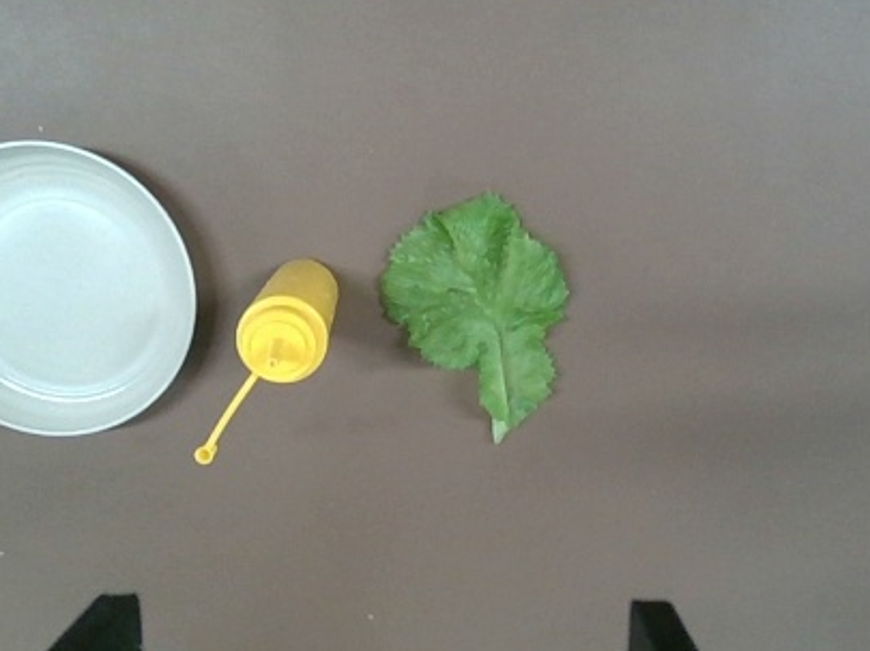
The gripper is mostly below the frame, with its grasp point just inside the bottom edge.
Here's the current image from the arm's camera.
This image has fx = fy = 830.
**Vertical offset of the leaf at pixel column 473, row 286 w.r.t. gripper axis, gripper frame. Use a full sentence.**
The TCP, moving up or down in the tool frame to center on the leaf at pixel column 473, row 286, needs to go 0.035 meters up.

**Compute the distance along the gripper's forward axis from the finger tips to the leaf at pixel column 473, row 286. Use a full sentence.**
The gripper's remaining advance to be level with the leaf at pixel column 473, row 286 is 0.388 meters.

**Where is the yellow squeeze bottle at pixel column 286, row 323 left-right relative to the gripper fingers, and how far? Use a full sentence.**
The sideways correction needed to align the end effector with the yellow squeeze bottle at pixel column 286, row 323 is 0.070 meters to the left.

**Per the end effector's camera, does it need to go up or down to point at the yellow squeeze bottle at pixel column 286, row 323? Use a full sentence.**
In this camera frame, the fingers aim at the yellow squeeze bottle at pixel column 286, row 323 once they move up.

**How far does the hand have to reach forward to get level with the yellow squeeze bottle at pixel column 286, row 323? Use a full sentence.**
The axial distance from the jaws to the yellow squeeze bottle at pixel column 286, row 323 is 0.272 meters.

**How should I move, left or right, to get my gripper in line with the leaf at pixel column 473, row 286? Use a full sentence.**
With respect to the fingers, the leaf at pixel column 473, row 286 is located on the right.

